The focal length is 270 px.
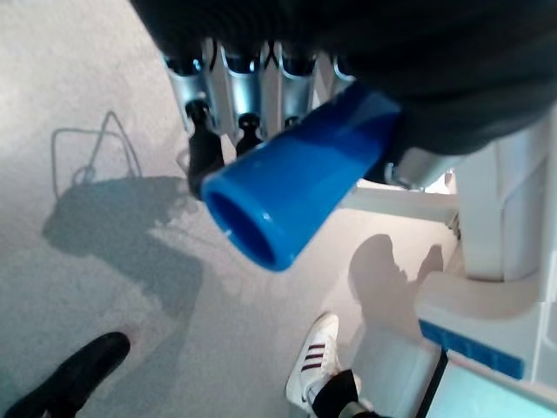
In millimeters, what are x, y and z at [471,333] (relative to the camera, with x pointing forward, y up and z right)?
(284, -113, 193)

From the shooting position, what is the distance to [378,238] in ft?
3.193

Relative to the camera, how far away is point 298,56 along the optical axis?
0.099 meters

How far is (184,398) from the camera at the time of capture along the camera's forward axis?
0.593 meters

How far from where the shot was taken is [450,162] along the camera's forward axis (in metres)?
0.080

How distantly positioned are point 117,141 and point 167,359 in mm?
428

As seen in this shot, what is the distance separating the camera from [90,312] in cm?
46.8

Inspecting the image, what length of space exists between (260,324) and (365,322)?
1.603ft

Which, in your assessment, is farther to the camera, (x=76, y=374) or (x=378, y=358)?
(x=378, y=358)

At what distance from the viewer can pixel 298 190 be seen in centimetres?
7.1

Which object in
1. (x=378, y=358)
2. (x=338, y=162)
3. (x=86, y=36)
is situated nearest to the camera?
(x=338, y=162)

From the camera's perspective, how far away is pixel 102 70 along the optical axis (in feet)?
1.409

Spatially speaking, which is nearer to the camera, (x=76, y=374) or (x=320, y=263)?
(x=76, y=374)

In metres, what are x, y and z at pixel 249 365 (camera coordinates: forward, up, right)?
(0.696, -0.358, -0.090)

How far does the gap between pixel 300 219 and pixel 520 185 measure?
0.799 feet

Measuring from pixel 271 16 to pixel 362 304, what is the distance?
101.9cm

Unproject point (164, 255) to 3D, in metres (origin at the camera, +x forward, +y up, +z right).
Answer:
(0.532, -0.061, -0.234)

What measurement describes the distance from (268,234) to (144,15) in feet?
0.219

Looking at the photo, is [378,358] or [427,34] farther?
[378,358]

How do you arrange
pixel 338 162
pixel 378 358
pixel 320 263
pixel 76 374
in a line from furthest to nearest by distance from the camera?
pixel 378 358
pixel 320 263
pixel 76 374
pixel 338 162

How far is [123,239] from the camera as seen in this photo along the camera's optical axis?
0.485m

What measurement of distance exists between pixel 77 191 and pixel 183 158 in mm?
177

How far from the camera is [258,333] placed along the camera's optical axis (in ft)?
2.297
